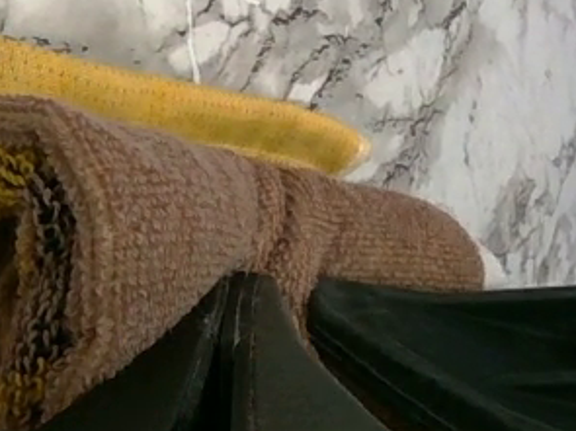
viewer distance to point (508,307) (millimeters): 172
farther target (point (227,190), point (532,332)): point (532,332)
depth at point (190,313) (millimeters): 121
nearest pick (point (530,41), point (84,155)): point (84,155)
sensor-to-point (143,291) distance (millimeters): 108
